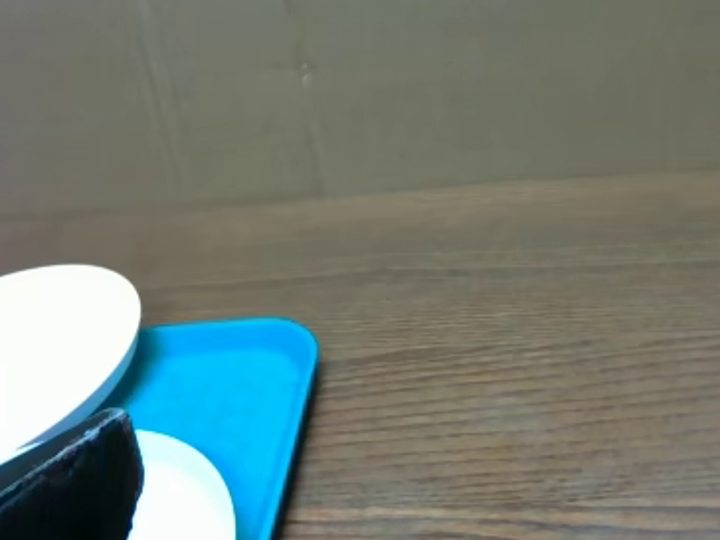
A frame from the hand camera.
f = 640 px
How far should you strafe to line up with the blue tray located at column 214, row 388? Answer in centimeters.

left by 14.1 cm

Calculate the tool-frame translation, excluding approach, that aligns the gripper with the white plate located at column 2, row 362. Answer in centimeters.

left by 28.7 cm, then down by 18.9 cm

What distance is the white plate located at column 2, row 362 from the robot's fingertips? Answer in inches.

approx. 17.0 in

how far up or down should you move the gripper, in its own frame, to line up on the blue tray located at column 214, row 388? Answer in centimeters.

down by 19.0 cm

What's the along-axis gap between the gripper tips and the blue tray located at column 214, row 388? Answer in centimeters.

approx. 23.8 cm

